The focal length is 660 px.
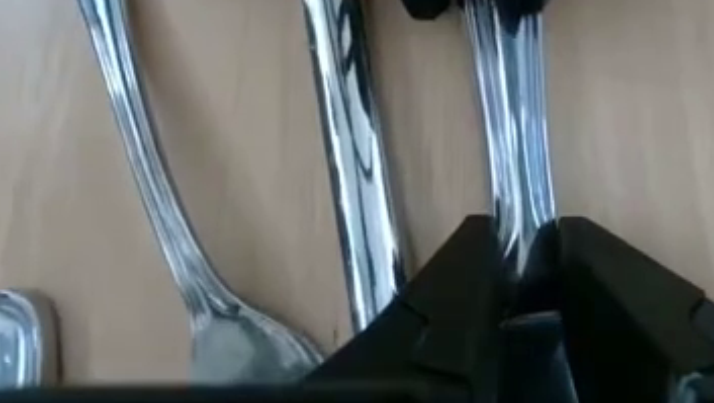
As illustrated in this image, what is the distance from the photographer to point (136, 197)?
0.132 m

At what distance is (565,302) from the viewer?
9.5cm

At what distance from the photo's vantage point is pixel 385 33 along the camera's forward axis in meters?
0.120

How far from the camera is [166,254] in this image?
124 millimetres

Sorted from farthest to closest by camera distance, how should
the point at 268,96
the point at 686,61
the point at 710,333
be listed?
1. the point at 268,96
2. the point at 686,61
3. the point at 710,333

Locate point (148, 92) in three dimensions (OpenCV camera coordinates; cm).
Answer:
(-4.0, -2.1, 13.3)

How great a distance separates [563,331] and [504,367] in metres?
0.011

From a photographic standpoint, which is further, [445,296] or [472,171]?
[472,171]

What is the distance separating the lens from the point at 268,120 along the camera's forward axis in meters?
0.125

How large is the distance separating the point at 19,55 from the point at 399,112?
3.22 inches

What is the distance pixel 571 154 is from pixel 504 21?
26mm

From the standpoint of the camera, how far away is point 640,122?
102 millimetres

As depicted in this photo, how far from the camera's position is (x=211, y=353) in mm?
120

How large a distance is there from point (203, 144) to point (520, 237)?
62 mm

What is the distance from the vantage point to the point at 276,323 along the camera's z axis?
11.8 cm

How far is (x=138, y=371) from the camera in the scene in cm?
12.8

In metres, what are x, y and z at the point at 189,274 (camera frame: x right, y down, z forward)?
(-0.029, 0.012, 0.123)

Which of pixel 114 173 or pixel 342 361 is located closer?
pixel 342 361

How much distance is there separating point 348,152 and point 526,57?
3.5 cm

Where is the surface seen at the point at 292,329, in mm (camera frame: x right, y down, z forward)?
(-10, 22, 118)

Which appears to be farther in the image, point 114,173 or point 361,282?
point 114,173

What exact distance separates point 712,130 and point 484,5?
44mm

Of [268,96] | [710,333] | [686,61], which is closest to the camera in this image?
[710,333]
